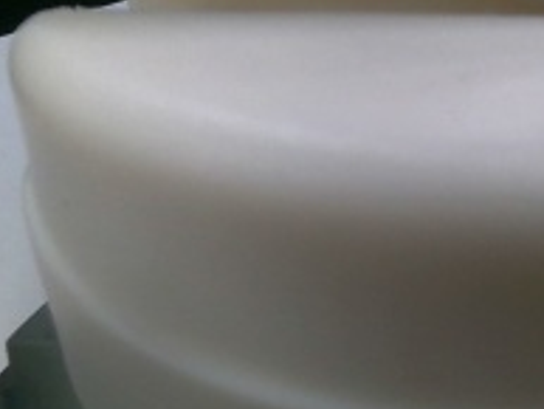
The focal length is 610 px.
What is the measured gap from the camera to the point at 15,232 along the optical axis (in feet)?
0.851

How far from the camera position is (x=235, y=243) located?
0.048 meters

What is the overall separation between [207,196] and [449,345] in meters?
0.022

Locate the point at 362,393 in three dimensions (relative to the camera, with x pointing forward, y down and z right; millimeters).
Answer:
(46, 14, 7)

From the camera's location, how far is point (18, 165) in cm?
30.4

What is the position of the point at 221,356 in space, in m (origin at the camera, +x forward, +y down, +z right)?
(0.050, 0.012, -0.004)

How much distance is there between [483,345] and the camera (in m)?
0.043

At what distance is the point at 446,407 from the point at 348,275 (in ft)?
0.042

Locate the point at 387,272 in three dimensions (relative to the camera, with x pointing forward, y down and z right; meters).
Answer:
(0.044, 0.005, 0.008)

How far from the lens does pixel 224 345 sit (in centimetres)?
5.0

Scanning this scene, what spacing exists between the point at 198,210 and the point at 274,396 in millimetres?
16

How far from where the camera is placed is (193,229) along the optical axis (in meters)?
0.049

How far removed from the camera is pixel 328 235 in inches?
1.75

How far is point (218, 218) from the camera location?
1.89 inches

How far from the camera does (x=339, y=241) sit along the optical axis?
44 mm
